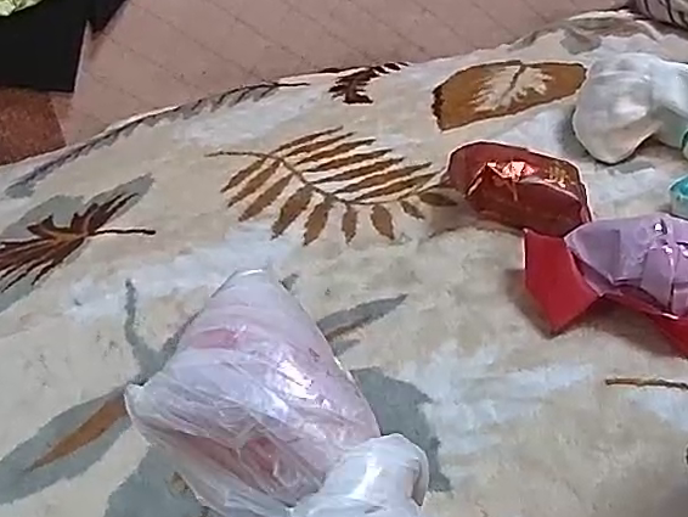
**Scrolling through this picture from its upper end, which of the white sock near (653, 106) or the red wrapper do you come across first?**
the white sock

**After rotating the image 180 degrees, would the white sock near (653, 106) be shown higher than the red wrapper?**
no

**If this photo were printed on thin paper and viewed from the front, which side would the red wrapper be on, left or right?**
right

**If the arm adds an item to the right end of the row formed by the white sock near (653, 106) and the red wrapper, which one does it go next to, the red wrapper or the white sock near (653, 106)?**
the white sock

